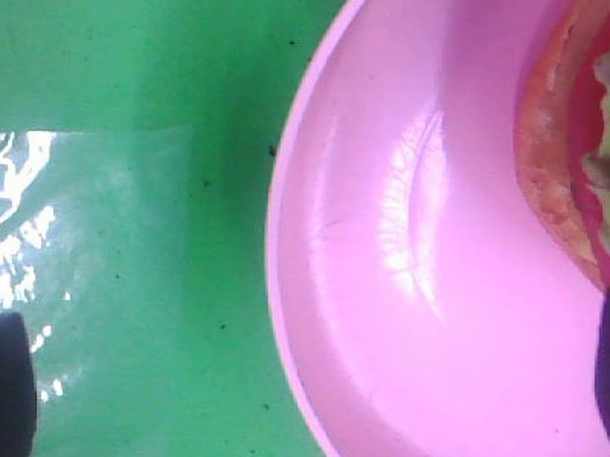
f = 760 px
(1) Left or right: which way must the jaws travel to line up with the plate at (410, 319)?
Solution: right
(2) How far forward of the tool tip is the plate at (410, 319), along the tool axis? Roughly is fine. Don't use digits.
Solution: four inches
